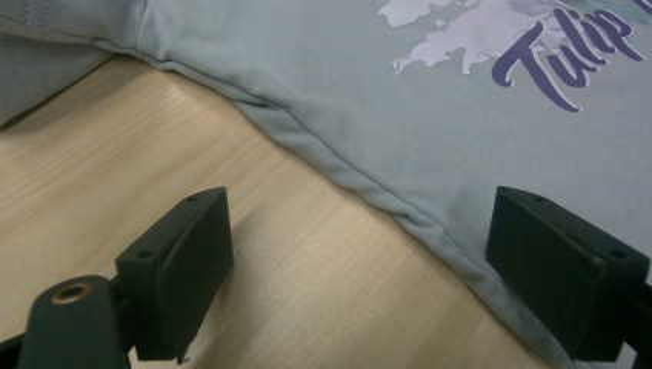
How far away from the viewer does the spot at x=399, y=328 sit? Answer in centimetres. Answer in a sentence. Along the camera's viewing axis, the spot at x=399, y=328 is 9.3 centimetres out.
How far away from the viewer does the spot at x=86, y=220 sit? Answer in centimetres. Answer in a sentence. Along the camera's viewing axis, the spot at x=86, y=220 is 10.8 centimetres out.
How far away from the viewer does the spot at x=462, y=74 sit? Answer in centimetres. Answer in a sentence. Along the camera's viewing axis, the spot at x=462, y=74 is 13.8 centimetres out.
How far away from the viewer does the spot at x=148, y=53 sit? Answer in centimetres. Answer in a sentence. Along the camera's viewing axis, the spot at x=148, y=53 is 13.8 centimetres out.
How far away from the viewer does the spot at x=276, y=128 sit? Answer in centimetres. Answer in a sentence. Along the camera's viewing axis, the spot at x=276, y=128 is 12.4 centimetres out.
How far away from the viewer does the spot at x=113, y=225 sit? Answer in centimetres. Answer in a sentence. Along the camera's viewing axis, the spot at x=113, y=225 is 10.7 centimetres out.
